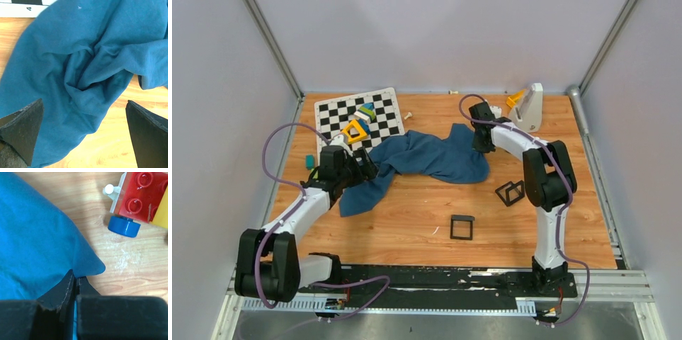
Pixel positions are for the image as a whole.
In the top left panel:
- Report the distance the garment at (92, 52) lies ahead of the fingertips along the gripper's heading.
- About 83 millimetres.
